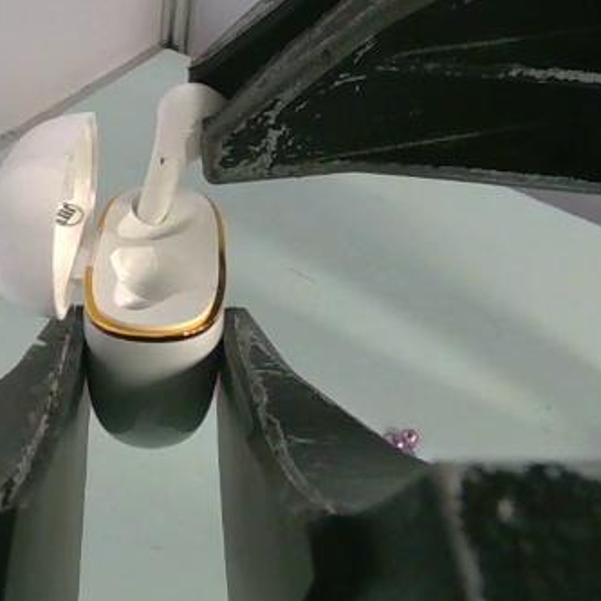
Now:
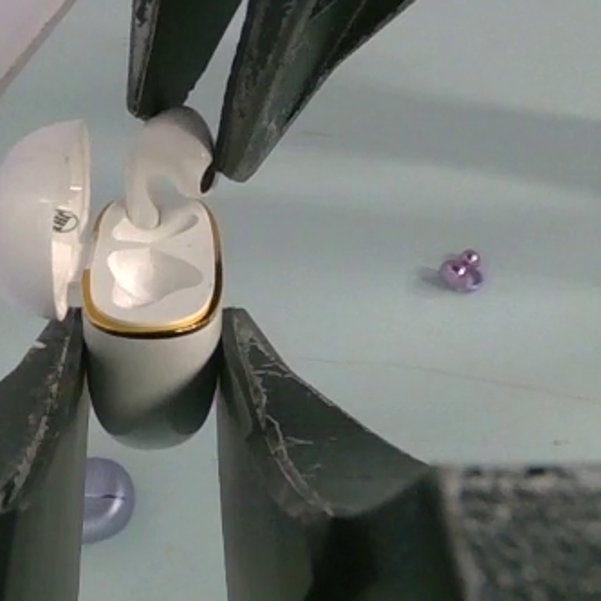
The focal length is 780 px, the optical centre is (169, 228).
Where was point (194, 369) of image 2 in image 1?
moved
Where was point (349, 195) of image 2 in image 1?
[316, 342]
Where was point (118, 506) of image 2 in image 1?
hidden
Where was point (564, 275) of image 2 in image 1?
hidden
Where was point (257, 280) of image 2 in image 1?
hidden
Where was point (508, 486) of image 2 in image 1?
on the gripper
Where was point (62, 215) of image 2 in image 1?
moved
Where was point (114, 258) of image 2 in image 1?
moved
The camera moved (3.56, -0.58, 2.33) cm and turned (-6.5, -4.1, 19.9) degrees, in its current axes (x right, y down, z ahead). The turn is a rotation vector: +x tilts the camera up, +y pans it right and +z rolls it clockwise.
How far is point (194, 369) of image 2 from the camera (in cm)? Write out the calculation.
Same point in image 1: it moved, so can't triangulate
Depth ≈ 11.9 cm
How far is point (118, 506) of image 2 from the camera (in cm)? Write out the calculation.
Same point in image 1: hidden, so can't triangulate
Depth ≈ 43.6 cm
